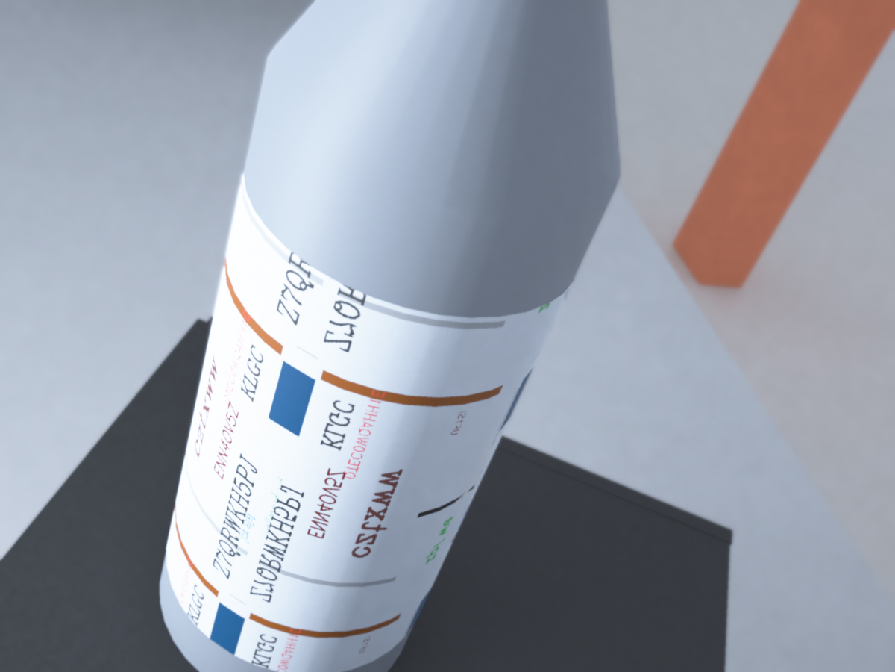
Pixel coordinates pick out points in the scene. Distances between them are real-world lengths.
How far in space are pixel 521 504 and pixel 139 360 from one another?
1.725 feet

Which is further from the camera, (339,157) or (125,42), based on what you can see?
(125,42)

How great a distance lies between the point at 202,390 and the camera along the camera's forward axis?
227mm

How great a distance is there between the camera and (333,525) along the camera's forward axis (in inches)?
8.53

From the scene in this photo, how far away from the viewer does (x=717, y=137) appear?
310.1cm

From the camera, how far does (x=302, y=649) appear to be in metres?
0.244

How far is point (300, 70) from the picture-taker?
176 millimetres

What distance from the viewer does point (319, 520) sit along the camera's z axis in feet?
0.709

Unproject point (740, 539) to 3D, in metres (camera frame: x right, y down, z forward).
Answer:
(0.236, 0.164, 0.840)

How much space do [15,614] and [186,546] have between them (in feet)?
0.165

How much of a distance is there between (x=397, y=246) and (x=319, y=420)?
1.72 inches

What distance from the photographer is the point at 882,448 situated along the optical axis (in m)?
2.124

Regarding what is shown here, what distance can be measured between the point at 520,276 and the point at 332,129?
0.135 ft

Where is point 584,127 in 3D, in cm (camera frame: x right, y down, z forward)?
(2.3, -3.5, 17.6)

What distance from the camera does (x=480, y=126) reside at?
0.166m

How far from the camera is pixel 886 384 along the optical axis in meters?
2.316

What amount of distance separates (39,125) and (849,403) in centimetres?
177.5

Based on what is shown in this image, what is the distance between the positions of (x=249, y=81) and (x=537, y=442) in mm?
577

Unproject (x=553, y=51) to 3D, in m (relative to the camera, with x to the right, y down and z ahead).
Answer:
(0.017, -0.046, 0.167)

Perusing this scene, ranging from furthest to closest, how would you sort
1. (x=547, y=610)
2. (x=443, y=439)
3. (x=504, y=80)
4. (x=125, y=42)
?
(x=125, y=42) > (x=547, y=610) > (x=443, y=439) > (x=504, y=80)

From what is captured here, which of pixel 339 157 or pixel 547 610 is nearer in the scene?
pixel 339 157

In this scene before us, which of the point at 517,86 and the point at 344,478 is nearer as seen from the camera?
the point at 517,86

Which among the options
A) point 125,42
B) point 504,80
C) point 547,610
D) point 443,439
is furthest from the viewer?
point 125,42
